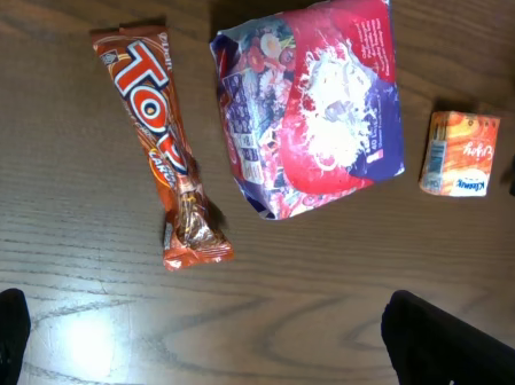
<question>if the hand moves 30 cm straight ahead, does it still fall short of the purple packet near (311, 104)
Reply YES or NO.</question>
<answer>NO</answer>
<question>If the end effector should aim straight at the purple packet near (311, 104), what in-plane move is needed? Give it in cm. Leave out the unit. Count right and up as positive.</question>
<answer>[6.7, 1.2]</answer>
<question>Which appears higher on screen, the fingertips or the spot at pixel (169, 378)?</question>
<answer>the fingertips</answer>
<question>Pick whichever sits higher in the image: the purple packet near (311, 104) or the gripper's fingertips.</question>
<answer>the purple packet near (311, 104)</answer>
